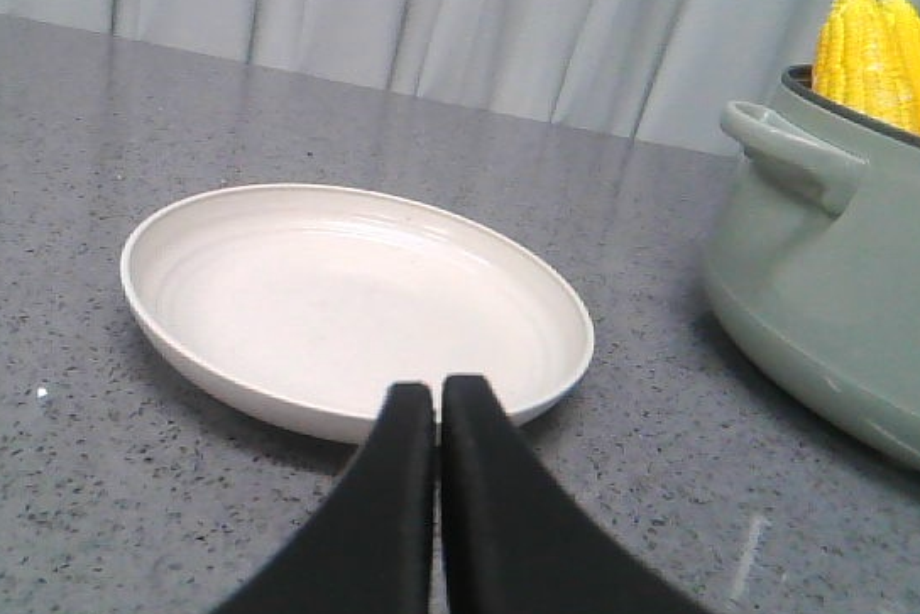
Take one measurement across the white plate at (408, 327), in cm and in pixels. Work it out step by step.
Physical size ≈ 18.4 cm
Endpoints: (120, 265), (587, 367)
Apparent size = √((587 − 120)² + (367 − 265)²) = 478 px
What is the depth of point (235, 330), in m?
0.334
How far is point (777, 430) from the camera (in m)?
0.367
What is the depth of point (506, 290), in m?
0.402
